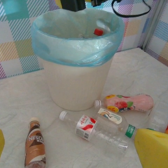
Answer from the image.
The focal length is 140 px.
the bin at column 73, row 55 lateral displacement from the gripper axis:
Right: 13 mm.
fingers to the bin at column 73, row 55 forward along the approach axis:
256 mm.
